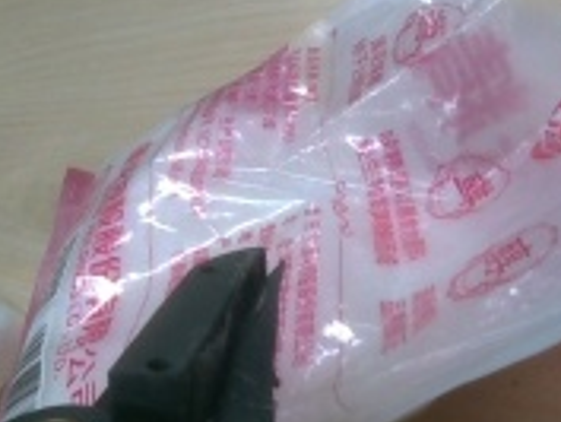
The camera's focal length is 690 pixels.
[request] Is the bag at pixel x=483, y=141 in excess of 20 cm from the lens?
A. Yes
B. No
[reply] B.
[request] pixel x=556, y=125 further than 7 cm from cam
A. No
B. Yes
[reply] B.
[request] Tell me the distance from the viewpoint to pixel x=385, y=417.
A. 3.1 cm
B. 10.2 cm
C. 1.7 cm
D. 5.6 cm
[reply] B.
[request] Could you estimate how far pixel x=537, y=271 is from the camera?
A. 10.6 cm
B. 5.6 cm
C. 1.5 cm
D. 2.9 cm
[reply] A.
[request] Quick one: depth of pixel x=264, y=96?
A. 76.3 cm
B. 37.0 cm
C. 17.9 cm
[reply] C.
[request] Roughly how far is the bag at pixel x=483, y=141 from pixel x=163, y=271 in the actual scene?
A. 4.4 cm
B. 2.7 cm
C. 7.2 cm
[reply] C.
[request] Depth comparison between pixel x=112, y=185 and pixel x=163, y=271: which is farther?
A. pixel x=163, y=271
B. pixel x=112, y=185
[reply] B.
